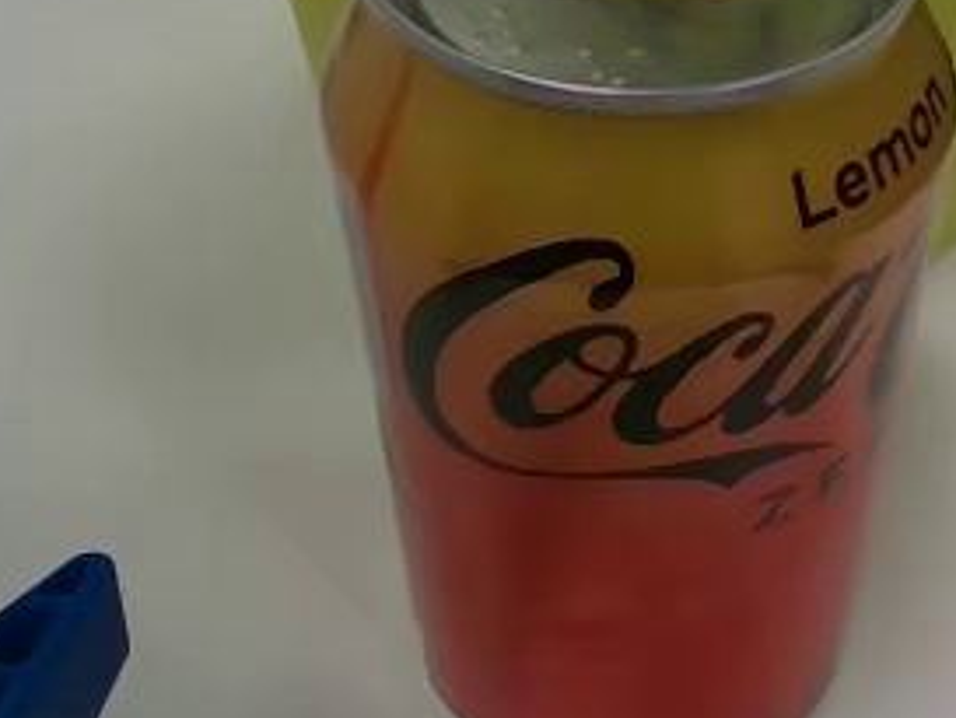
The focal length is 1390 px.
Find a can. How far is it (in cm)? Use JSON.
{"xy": [639, 190], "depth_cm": 11.4}
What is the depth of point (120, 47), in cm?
32.4
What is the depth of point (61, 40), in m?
0.325
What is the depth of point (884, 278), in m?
0.128
